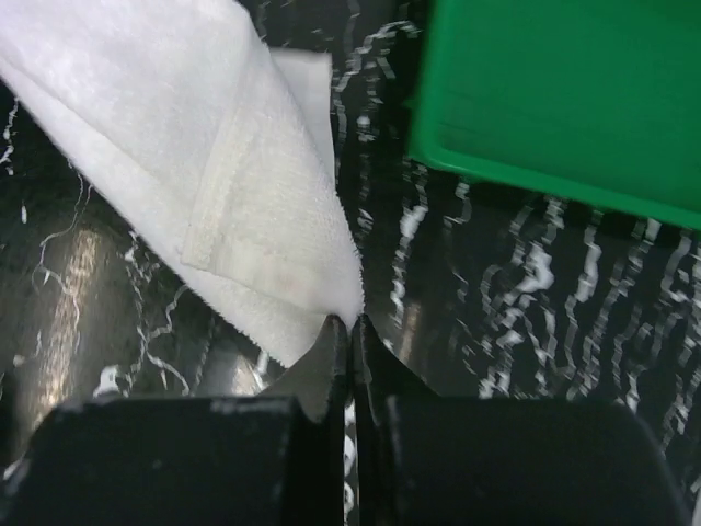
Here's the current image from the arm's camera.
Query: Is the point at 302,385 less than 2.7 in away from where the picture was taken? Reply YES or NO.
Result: NO
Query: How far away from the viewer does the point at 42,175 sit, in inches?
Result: About 10.8 in from the camera.
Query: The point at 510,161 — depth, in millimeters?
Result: Around 354 mm.
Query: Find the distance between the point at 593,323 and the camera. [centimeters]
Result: Estimated at 38.9 cm.
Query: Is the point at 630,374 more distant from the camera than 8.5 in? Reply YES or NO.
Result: YES
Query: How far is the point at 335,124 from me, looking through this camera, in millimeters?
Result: Roughly 318 mm from the viewpoint.
